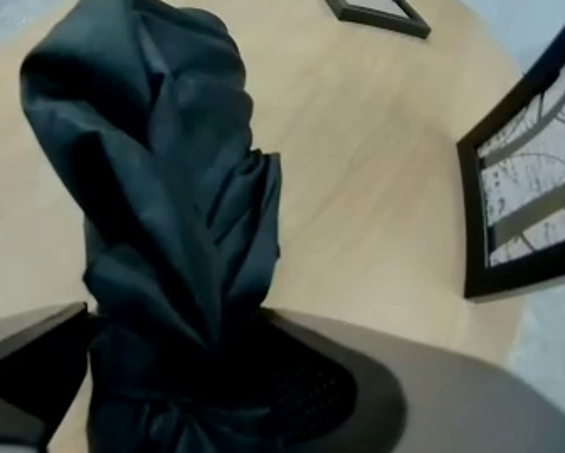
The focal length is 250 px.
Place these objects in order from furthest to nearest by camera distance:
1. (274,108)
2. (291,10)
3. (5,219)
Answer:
(291,10), (274,108), (5,219)

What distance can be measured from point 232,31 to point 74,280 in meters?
0.212

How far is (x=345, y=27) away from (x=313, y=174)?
17.0 centimetres

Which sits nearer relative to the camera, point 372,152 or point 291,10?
point 372,152

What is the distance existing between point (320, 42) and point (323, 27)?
2.9 cm

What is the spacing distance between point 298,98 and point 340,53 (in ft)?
0.242

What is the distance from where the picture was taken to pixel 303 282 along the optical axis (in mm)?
123

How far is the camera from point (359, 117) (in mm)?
167

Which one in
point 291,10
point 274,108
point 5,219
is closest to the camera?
point 5,219

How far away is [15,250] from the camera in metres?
0.082

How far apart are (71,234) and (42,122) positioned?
0.065m

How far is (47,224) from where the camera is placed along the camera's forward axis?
3.61 inches

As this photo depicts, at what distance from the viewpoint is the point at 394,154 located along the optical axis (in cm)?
16.3

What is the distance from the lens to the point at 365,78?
18.4cm

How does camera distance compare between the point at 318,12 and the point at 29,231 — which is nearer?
the point at 29,231

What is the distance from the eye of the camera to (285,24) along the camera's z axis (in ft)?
0.620

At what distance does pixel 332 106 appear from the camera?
16.3cm

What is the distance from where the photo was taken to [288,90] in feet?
0.523

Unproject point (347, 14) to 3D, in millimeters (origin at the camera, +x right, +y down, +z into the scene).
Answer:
(80, -193, 210)

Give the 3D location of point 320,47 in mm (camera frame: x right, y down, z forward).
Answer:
(41, -138, 185)

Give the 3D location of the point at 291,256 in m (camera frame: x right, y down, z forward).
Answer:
(0.005, 0.014, 0.125)

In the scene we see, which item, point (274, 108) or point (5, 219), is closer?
point (5, 219)

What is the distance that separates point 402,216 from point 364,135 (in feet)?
0.174
